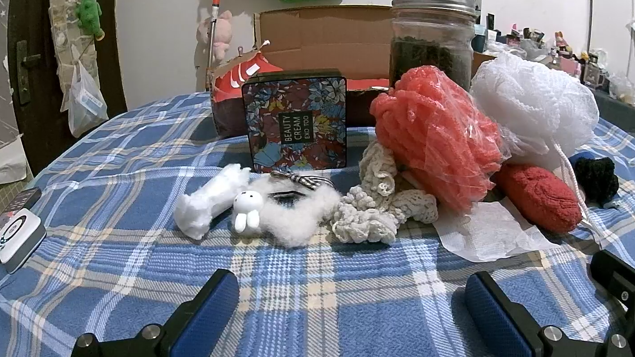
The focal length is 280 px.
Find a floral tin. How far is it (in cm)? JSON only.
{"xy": [299, 120], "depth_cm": 17.5}
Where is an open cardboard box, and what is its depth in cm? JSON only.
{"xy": [325, 39], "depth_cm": 42.3}
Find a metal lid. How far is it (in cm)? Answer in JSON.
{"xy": [433, 1], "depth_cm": 12.5}
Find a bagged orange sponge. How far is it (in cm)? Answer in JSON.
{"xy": [437, 142], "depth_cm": 11.5}
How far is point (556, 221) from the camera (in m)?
0.118
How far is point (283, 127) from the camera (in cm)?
17.6
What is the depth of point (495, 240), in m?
0.119
